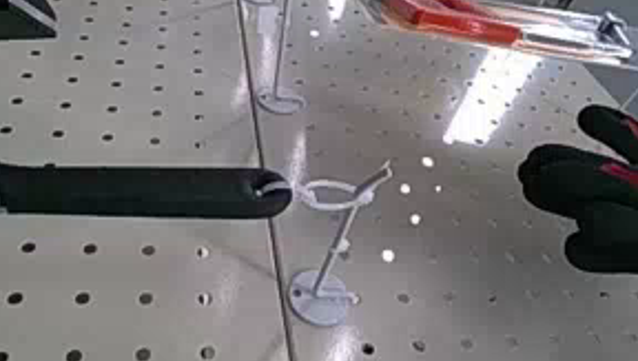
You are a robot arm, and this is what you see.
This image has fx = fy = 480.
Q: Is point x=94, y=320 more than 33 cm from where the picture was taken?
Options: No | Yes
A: No
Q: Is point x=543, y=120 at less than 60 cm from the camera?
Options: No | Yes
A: Yes
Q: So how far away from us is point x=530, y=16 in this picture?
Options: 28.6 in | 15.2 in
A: 15.2 in
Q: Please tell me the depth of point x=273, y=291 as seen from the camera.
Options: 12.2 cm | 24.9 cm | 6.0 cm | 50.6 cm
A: 24.9 cm
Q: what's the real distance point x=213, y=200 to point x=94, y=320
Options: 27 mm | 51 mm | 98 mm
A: 98 mm
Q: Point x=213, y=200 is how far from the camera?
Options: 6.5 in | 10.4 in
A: 6.5 in
